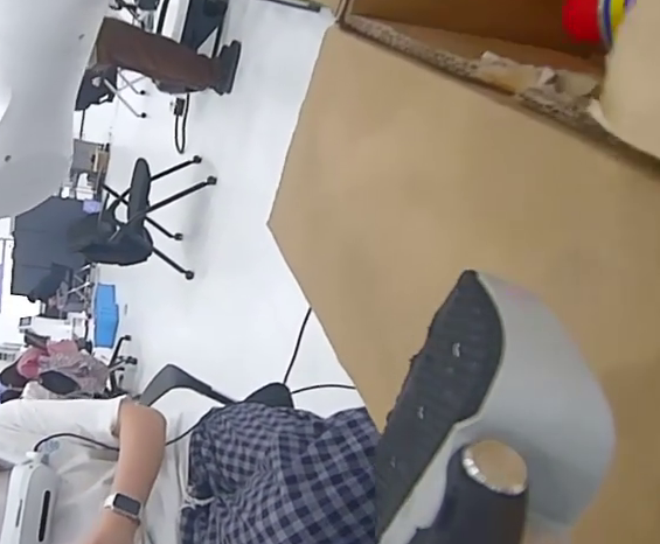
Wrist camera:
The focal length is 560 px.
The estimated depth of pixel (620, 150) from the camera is 6.3 inches.
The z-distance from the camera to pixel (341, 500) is 25.7 inches.
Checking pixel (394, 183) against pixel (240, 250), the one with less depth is pixel (394, 183).
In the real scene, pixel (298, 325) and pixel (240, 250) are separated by 28.1 inches, point to point.
